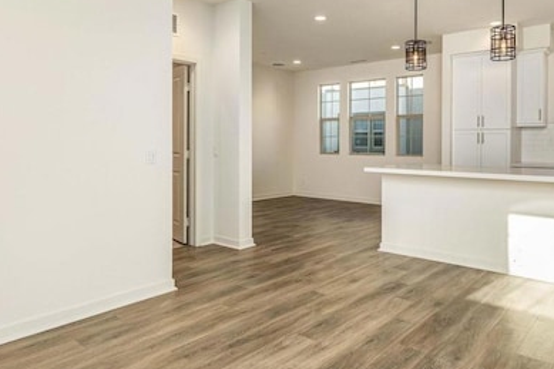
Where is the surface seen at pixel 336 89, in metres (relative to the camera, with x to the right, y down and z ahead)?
(1.31, -2.06, 9.11)

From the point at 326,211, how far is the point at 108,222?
15.6 ft

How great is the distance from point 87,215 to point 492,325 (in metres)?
2.87

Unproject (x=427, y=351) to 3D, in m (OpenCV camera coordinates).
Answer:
(0.88, 0.96, 2.43)

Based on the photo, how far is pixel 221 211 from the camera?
5.20 metres

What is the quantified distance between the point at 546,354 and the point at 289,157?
7827mm

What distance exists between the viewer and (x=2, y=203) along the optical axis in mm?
2869

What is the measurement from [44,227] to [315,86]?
23.7 feet

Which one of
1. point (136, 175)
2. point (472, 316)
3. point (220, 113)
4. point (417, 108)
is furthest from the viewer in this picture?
point (417, 108)

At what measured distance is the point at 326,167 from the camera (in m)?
9.32

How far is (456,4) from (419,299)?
3444mm

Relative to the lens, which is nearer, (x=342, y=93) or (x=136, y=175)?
(x=136, y=175)

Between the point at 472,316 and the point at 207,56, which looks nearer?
the point at 472,316

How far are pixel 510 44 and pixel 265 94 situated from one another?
6058 millimetres

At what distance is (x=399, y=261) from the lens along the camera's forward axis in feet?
14.1

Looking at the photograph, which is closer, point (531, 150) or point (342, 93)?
point (531, 150)

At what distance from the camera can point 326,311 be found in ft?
10.2

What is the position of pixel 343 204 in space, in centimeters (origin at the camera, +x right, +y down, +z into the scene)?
(135, 39, 844)

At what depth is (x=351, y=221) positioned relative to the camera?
6580 mm

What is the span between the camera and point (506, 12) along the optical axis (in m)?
4.81

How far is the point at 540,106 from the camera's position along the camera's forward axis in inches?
211

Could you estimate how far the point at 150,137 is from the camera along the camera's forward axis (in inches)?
140

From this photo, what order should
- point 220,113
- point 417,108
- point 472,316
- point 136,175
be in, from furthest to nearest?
point 417,108, point 220,113, point 136,175, point 472,316
